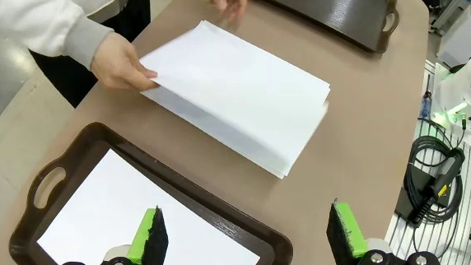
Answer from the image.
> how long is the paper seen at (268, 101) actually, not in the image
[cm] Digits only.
32.4
